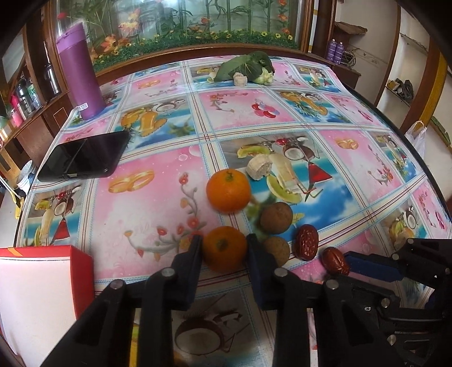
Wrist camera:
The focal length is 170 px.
<question>If a sideways scanning beam hits the black phone after the beige chunk, is it travelling toward the left or right?</question>
<answer>Left.</answer>
<question>If the small orange seen at column 224, row 249 rolls and bumps the black phone, does the black phone get pushed left or right as the camera sees it?</question>
<answer>Left.</answer>
<question>Switching sharp focus from the beige chunk to the small orange seen at column 224, row 249, should the focus distance move nearer or farther?</question>
<answer>Nearer.</answer>
<question>First claim: the black phone is not nearer the camera than the small orange seen at column 224, row 249. Second claim: the small orange seen at column 224, row 249 is not nearer the camera than the black phone. Which is mistaken, the second claim or the first claim?</question>
<answer>The second claim.</answer>
<question>If a person described the small orange seen at column 224, row 249 as being to the left of the wrinkled red date here, did they get it right?</question>
<answer>Yes.</answer>
<question>Would the wrinkled red date lead if the wrinkled red date and the black phone got reeled in toward the camera together?</question>
<answer>Yes.</answer>
